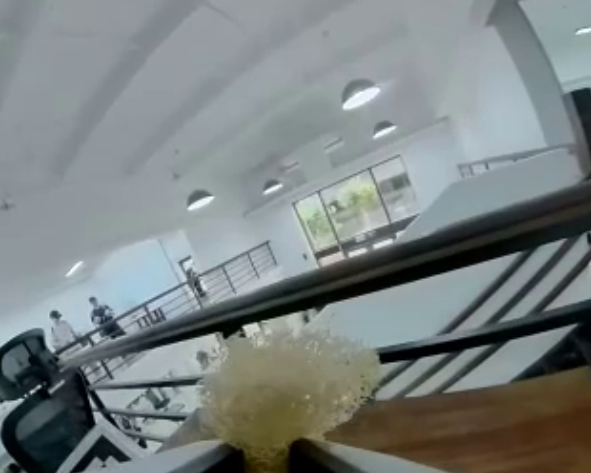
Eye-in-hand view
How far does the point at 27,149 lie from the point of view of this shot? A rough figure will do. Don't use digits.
Three hundred centimetres.
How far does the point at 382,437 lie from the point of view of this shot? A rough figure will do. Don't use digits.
Forty-two centimetres.
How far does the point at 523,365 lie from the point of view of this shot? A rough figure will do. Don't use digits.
One hundred sixty-five centimetres.
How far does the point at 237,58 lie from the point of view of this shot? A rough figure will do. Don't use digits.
Three hundred seventy-nine centimetres.
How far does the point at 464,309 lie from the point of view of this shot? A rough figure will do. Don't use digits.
One hundred eighty-three centimetres.
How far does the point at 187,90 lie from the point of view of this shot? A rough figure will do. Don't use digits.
Three hundred ninety-two centimetres.
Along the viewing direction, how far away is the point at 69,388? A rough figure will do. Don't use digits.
Eighty-two centimetres.
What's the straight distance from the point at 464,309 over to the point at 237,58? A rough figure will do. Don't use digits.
Four hundred six centimetres.
